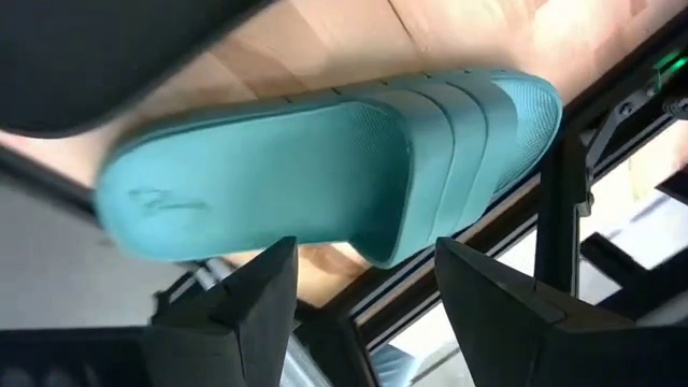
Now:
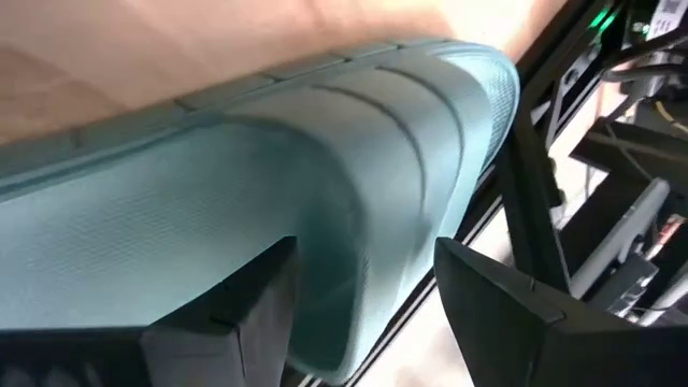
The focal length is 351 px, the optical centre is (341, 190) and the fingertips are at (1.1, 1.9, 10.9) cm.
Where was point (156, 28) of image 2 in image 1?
[332, 51]
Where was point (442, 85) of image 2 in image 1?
[482, 98]
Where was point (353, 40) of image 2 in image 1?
[439, 66]
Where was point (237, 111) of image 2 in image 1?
[362, 96]
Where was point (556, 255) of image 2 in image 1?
[569, 250]
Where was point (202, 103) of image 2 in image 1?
[345, 91]
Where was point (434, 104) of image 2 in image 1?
[477, 109]
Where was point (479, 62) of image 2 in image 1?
[524, 87]
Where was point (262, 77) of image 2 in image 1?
[379, 82]
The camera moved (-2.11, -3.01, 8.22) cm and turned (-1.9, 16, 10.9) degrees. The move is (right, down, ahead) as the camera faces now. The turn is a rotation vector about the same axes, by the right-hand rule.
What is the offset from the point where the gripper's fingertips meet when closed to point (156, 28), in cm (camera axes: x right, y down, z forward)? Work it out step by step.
Same point in image 1: (332, 51)
Lens distortion: small
Without the rotation = (332, 51) rotated by (1.9, -16, -10.9) degrees = (200, 43)
Parallax in x = 200 − 156 = 44 px
Pixels from centre = 200 − 341 = -141 px
Depth = (focal length × move right − pixels from centre × move ahead) ÷ parallax = (351 × (-2.11) − (-141) × 8.22) ÷ 44 = (-740.61 − (-1159.02)) ÷ 44 = 418.41 ÷ 44 = 9.5 cm
Right of the camera = (x − centre x) × depth ÷ focal length = (156 − 341) × 9.5 ÷ 351 = -5.0 cm
Down from the camera = (y − centre y) × depth ÷ focal length = (28 − 190) × 9.5 ÷ 351 = -4.4 cm
From the fingertips = (right, down, depth) − fingertips = (-5.0, -4.4, 9.5) − (1.1, 1.9, 10.9) = (-6.1, -6.3, -1.4) cm
Between the fingers? no
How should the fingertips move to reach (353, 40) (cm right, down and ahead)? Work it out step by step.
Same point in image 1: (439, 66)
Lens distortion: small
Without the rotation = (439, 66) rotated by (1.9, -16, -10.9) degrees = (314, 50)
Parallax in x = 314 − 353 = -39 px
Pixels from centre = 314 − 341 = -27 px
Depth = (focal length × move right − pixels from centre × move ahead) ÷ parallax = (351 × (-2.11) − (-27) × 8.22) ÷ (-39) = (-740.61 − (-221.94)) ÷ (-39) = -518.67 ÷ (-39) = 13.3 cm
Right of the camera = (x − centre x) × depth ÷ focal length = (353 − 341) × 13.3 ÷ 351 = 0.5 cm
Down from the camera = (y − centre y) × depth ÷ focal length = (40 − 190) × 13.3 ÷ 351 = -5.7 cm
From the fingertips = (right, down, depth) − fingertips = (0.5, -5.7, 13.3) − (1.1, 1.9, 10.9) = (-0.6, -7.6, 2.4) cm
Between the fingers? no
